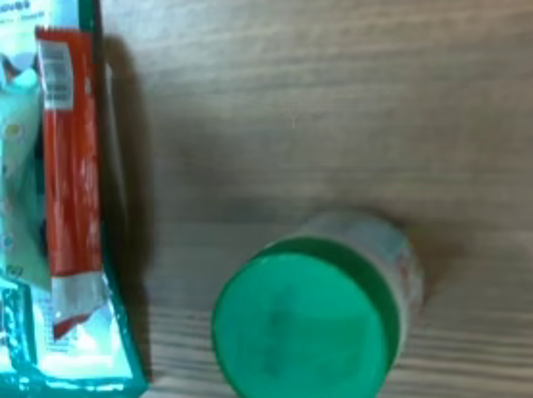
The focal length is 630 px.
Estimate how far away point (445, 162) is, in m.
0.27
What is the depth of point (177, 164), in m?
0.32
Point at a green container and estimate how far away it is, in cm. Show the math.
Position in the image: (322, 300)
Edges: (236, 273), (399, 355)
Span in pixels = sqrt((399 - 236)^2 + (355 - 273)^2) = 182 px
Real span: about 6.3 cm
Distance from the camera = focal length * real span / span in pixels = 630 * 6.3 / 182 = 21.8 cm
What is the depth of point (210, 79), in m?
0.30
